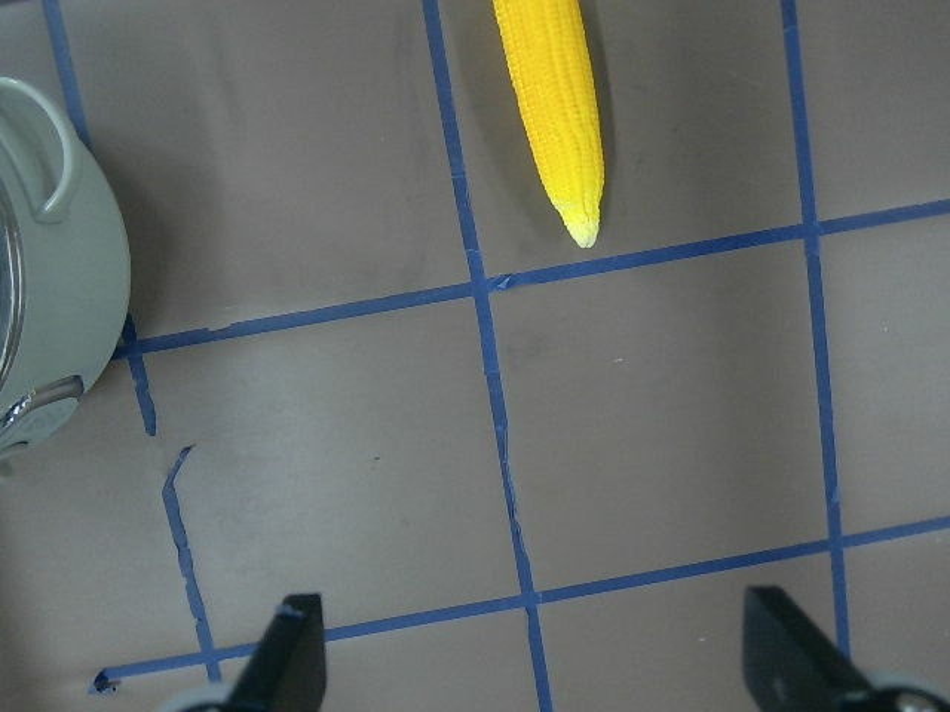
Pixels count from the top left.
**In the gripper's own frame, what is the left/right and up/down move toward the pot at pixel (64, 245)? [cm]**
23.5cm to the left / 9.6cm up

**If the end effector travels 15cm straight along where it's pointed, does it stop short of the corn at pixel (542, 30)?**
yes

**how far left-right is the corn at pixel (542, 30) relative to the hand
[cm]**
2.4cm to the right

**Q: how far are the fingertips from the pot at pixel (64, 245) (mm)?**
333mm

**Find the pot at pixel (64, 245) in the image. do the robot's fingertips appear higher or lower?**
lower

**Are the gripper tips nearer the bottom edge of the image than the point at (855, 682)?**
no

